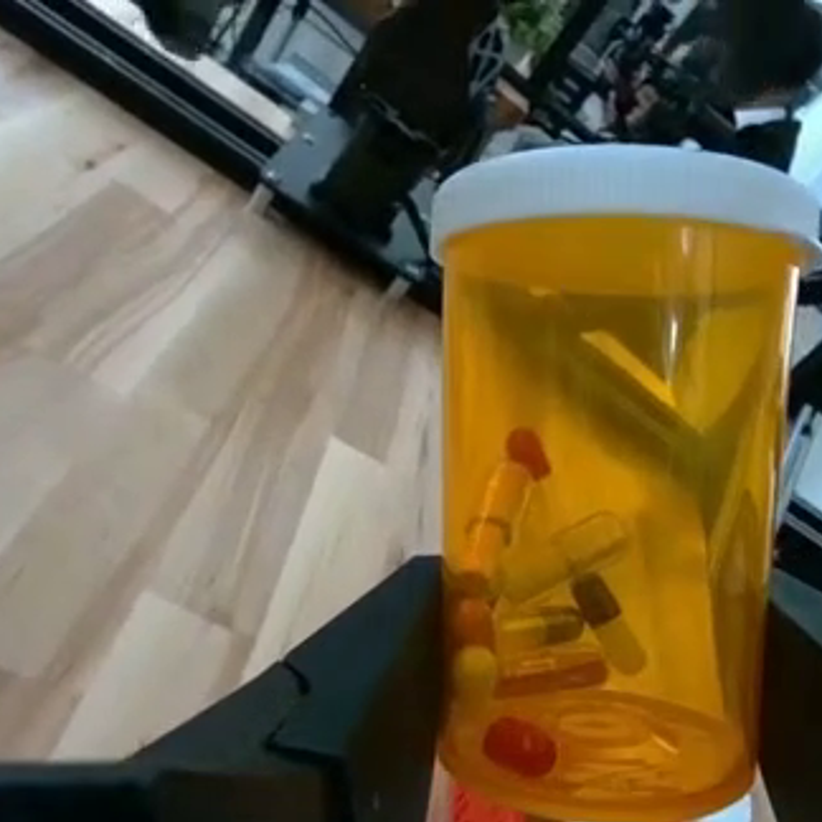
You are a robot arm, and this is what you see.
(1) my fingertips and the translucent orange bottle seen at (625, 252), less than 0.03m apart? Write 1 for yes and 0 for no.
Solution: 0
